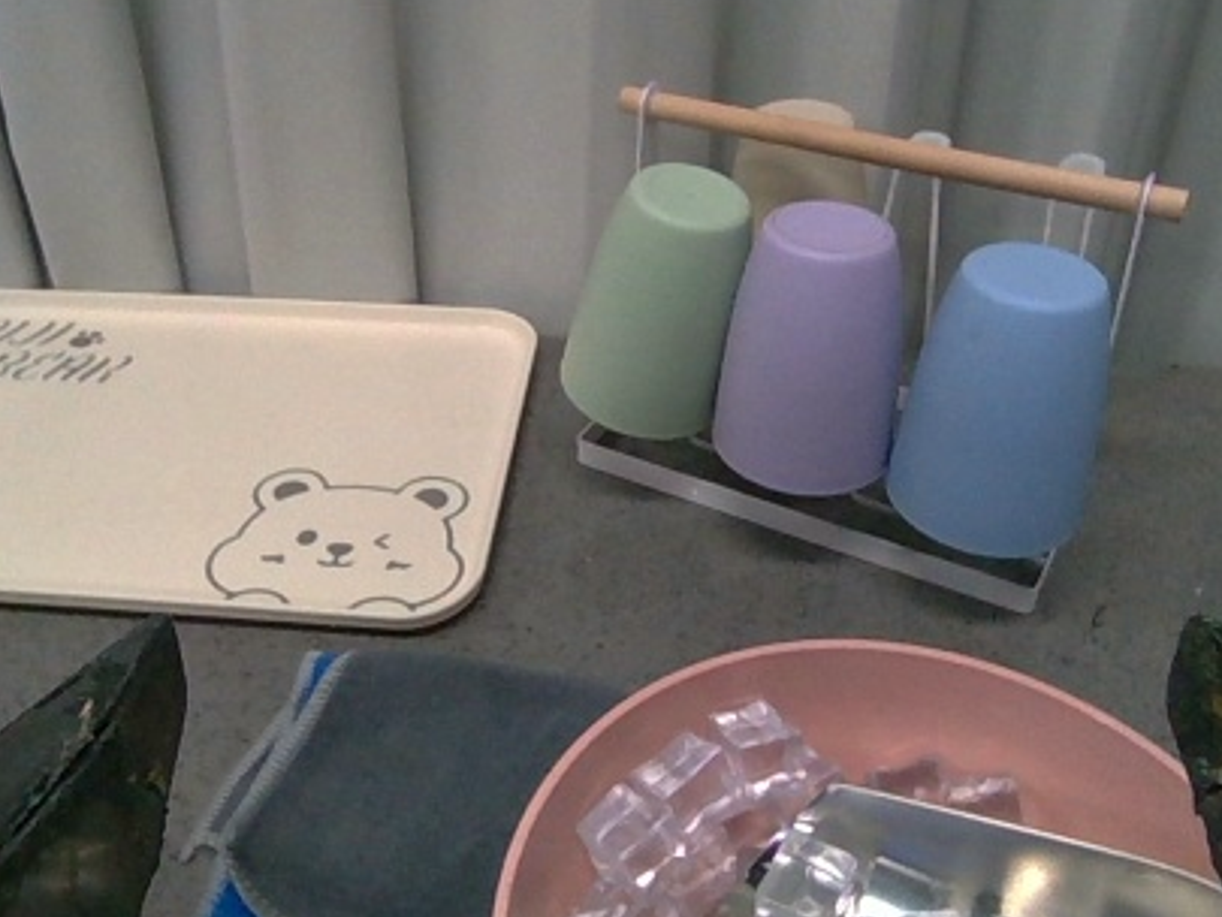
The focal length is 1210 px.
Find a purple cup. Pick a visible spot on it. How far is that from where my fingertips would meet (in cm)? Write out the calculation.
Where the fingertips would meet: pixel (648, 647), depth ~ 10.0 cm
Purple cup: pixel (810, 375), depth ~ 47.8 cm
Ahead = object depth - fingertip depth = 47.8 - 10.0 = 37.8 cm
Right of the fingertips ~ 9.4 cm
Down from the fingertips ~ -2.3 cm
Total distance = sqrt(ahead**2 + right**2 + down**2) = sqrt(37.8**2 + 9.4**2 + (-2.3)**2) = 39.0 cm
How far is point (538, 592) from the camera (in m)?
0.534
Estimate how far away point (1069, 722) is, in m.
0.339
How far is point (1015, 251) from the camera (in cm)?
45.5
